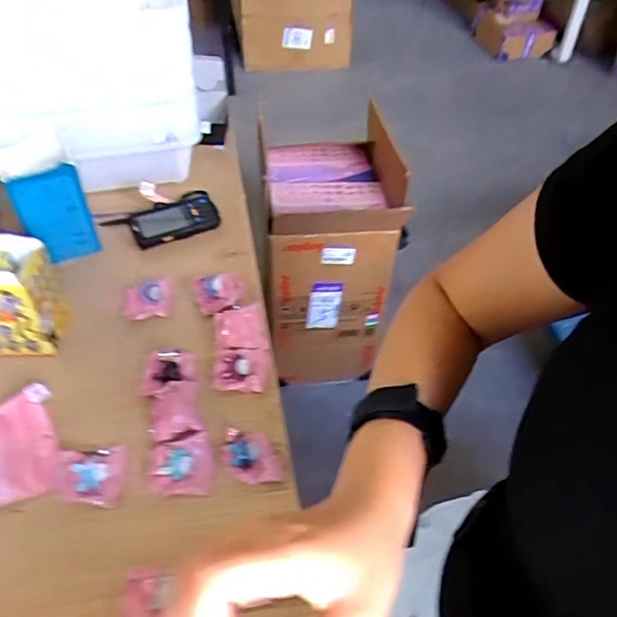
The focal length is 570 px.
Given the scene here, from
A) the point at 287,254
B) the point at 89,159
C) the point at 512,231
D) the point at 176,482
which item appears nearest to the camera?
the point at 512,231

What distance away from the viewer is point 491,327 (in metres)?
0.39

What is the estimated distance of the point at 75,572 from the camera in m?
0.60

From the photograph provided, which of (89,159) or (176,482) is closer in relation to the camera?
(176,482)

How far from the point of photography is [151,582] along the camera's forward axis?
1.876 feet

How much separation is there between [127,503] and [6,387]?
26.5 cm

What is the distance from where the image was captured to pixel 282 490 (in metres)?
0.67

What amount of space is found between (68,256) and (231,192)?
322mm

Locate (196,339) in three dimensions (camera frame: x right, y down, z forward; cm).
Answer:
(-16.6, 4.6, 84.3)

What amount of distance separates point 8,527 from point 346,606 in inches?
20.63

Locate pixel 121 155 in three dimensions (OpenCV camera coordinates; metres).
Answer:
(-0.330, -0.270, 0.998)

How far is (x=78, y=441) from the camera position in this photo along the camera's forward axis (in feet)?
2.31

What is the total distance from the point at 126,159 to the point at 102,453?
1.816 ft

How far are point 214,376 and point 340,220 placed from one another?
0.59 m

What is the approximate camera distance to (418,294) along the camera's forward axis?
42.1cm

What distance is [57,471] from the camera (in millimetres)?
670

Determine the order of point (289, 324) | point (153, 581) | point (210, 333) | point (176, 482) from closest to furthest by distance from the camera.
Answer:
point (153, 581) → point (176, 482) → point (210, 333) → point (289, 324)

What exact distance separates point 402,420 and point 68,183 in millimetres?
693

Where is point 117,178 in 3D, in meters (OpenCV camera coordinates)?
(-0.361, -0.245, 1.071)

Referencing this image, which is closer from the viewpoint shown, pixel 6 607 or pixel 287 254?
pixel 6 607

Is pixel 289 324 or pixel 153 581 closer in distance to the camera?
pixel 153 581

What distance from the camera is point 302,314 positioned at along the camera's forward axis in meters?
1.46

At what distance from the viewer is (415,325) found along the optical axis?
0.40 metres
